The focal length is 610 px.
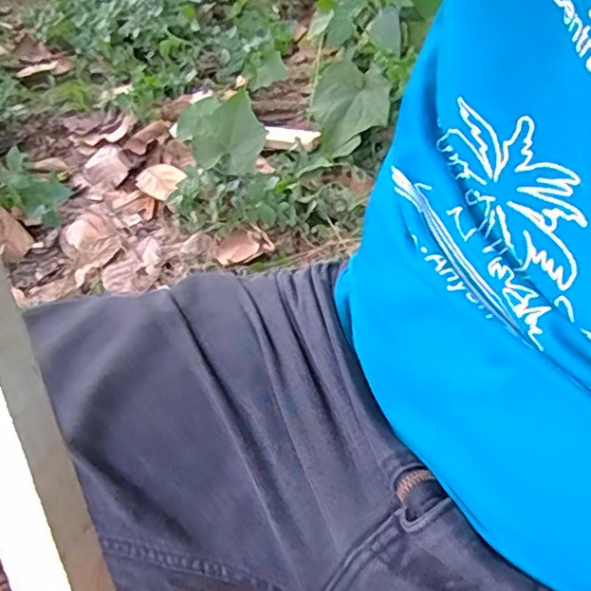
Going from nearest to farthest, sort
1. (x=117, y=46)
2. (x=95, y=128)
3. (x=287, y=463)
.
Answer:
(x=287, y=463) < (x=95, y=128) < (x=117, y=46)

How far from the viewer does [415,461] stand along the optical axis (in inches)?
11.92

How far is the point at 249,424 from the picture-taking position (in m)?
0.381

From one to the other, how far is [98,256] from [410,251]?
2.246ft

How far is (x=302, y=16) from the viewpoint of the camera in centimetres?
156.0

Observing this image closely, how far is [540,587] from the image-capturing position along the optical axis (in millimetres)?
263

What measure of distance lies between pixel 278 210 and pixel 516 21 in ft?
2.331

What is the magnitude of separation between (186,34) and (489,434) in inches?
54.35

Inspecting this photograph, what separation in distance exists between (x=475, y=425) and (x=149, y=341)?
0.224m

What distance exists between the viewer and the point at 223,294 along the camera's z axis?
434 millimetres

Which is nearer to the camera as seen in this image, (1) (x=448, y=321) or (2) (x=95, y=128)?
(1) (x=448, y=321)

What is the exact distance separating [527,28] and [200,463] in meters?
0.297

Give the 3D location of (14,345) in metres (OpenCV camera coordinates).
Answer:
(-0.118, 0.021, 0.249)

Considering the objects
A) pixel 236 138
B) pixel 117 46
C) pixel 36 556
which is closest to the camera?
pixel 36 556

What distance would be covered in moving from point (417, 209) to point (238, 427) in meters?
0.179

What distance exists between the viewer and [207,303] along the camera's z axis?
427 mm

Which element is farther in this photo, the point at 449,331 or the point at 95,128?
the point at 95,128

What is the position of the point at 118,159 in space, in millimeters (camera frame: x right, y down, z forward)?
(-319, -243, 1064)

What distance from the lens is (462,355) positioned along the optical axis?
26.1 cm

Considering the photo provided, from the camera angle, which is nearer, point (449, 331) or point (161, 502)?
point (449, 331)

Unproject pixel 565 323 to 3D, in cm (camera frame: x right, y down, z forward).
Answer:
(9.7, 1.0, 22.6)

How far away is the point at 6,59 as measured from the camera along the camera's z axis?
1364 millimetres

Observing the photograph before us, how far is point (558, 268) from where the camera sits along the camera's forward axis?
0.728 ft
